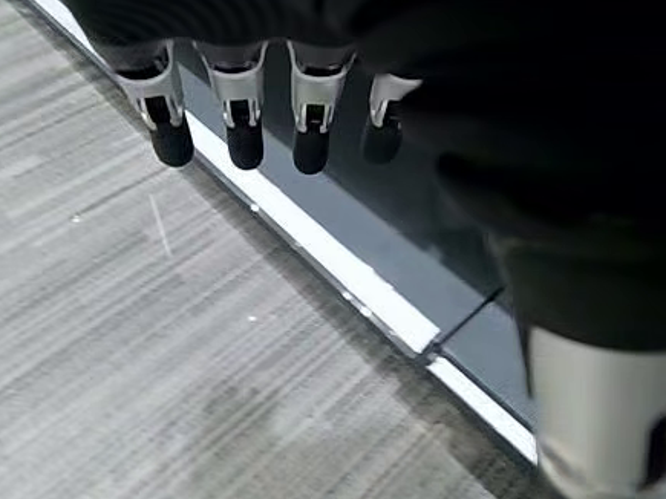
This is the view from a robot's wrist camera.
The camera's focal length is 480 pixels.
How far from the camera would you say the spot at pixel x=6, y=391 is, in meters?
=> Around 0.610 meters.
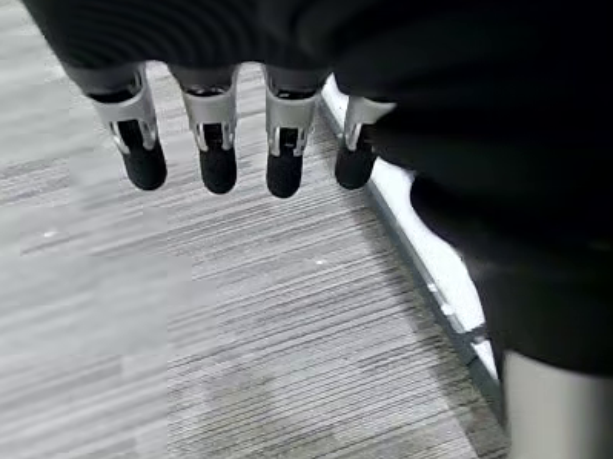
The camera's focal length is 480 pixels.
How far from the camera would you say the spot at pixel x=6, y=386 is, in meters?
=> Around 0.607 meters.
